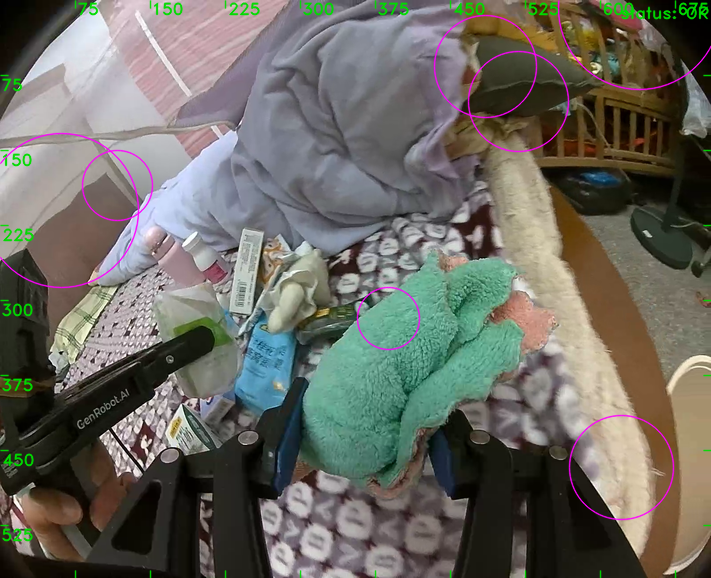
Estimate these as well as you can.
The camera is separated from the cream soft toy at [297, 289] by 23.5cm.
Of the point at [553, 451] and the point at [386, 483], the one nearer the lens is the point at [553, 451].
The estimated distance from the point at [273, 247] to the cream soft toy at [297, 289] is 11.5cm.
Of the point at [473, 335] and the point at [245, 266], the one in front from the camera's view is the point at [473, 335].
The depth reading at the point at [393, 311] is 9.5cm.
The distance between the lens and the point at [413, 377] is 8.6cm.
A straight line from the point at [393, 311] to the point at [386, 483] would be 6.5cm long.
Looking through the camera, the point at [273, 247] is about 31.9cm away.
